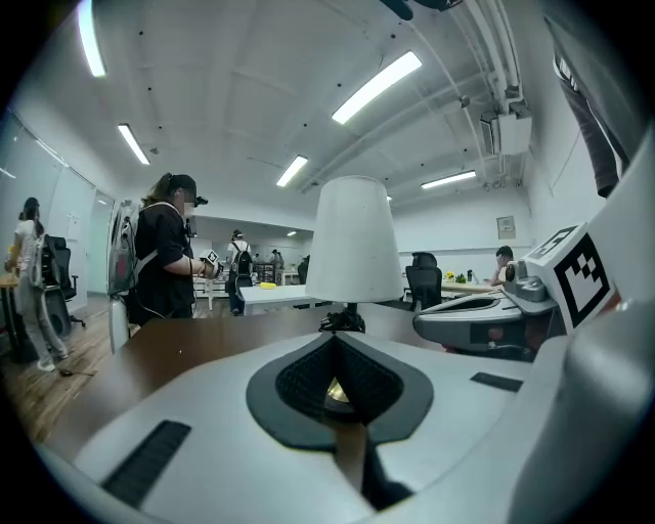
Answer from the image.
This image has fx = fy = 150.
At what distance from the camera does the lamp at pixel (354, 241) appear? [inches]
7.3

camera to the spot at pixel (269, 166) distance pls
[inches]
136.7

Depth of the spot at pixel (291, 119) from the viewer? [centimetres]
216.4

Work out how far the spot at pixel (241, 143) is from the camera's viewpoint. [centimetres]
260.7

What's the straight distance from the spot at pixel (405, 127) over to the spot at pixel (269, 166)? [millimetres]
3209

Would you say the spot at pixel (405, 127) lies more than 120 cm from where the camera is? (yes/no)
Yes

